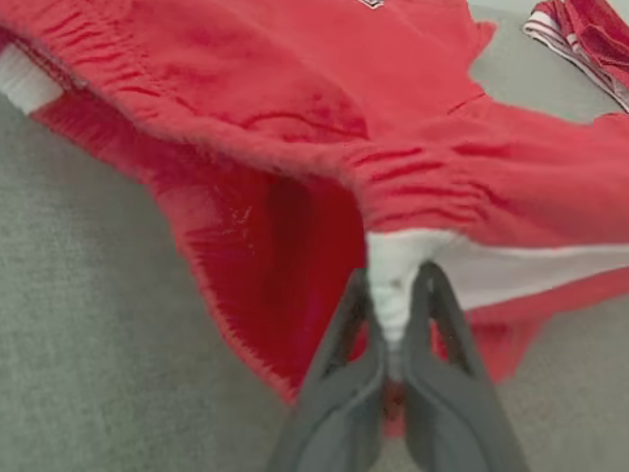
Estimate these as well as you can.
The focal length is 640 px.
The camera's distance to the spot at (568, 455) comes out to 0.196 metres.
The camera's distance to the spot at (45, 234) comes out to 0.178 metres.
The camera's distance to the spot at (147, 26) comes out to 0.181 metres.
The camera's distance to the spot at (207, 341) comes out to 0.174 metres.
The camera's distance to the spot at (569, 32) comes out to 0.469 metres.
